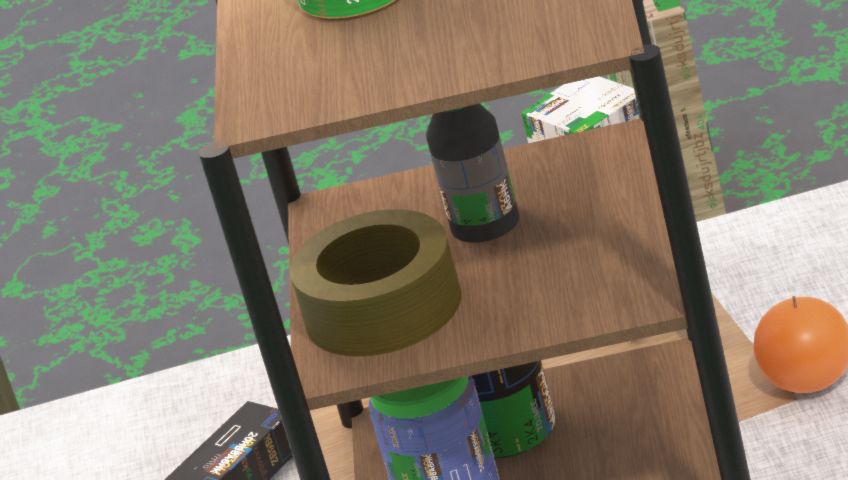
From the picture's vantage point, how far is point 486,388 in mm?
2239

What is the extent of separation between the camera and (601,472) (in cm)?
223.8

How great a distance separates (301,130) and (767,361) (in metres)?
0.51

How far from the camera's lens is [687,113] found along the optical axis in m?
3.99

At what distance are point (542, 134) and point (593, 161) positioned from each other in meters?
0.12

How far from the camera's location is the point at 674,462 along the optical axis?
222.8cm

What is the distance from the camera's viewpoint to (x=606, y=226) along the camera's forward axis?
213.5cm

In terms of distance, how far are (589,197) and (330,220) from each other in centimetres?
20.3

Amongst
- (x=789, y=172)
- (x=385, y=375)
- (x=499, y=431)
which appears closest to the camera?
(x=385, y=375)

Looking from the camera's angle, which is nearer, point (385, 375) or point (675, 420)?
point (385, 375)

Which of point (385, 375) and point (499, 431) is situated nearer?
point (385, 375)

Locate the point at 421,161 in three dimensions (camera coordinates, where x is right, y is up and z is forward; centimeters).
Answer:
(-0.4, 12.1, 451.0)

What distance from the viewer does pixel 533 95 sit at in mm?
4604

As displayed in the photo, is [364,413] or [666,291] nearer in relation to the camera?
[666,291]

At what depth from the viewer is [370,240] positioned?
2.12 m

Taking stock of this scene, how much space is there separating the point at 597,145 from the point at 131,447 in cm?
48.8

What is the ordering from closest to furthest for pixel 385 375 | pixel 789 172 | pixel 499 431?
pixel 385 375 → pixel 499 431 → pixel 789 172

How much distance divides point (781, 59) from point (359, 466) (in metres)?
2.33

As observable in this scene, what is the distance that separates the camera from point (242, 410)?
7.773ft

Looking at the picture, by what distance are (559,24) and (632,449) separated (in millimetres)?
425

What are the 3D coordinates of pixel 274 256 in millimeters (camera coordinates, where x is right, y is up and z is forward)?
(-223, -25, 4372)

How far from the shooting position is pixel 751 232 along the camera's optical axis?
249.1 cm

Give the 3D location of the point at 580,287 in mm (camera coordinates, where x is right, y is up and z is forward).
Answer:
(111, -34, 2075)
